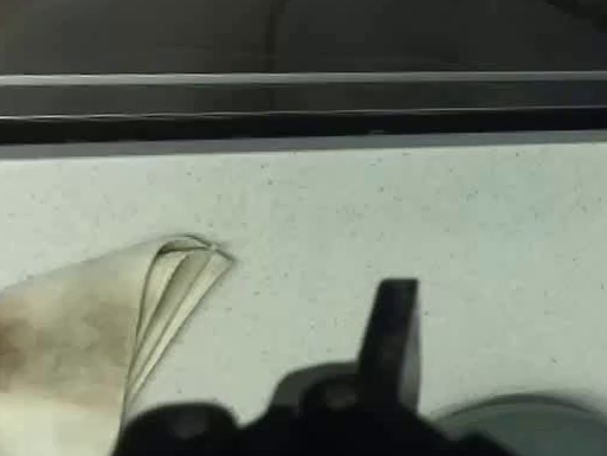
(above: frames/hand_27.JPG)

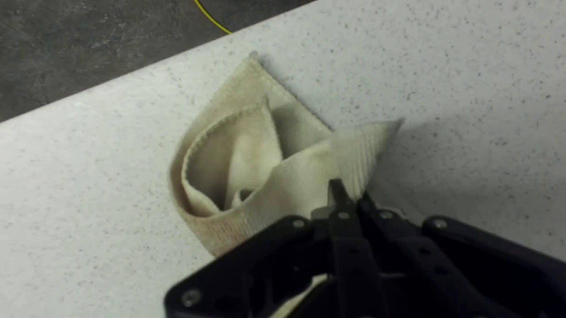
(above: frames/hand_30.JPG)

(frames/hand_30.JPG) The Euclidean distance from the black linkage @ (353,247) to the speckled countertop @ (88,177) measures 21 cm.
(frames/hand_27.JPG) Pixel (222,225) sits 53 cm from the camera.
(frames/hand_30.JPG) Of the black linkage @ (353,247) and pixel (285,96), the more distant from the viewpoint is pixel (285,96).
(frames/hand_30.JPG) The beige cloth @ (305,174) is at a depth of 19 cm.
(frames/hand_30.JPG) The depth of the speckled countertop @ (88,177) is 23 cm.
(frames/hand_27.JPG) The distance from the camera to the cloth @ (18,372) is 54 cm.
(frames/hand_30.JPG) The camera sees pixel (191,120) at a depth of 22 cm.
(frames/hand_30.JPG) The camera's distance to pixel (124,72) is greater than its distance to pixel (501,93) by 95 cm.
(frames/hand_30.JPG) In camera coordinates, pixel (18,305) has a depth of 26 cm.
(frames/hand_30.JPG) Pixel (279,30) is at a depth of 20 cm.
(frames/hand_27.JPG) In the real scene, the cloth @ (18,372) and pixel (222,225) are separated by 14 cm, point to point.
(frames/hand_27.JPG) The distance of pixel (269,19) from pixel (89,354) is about 50 cm.
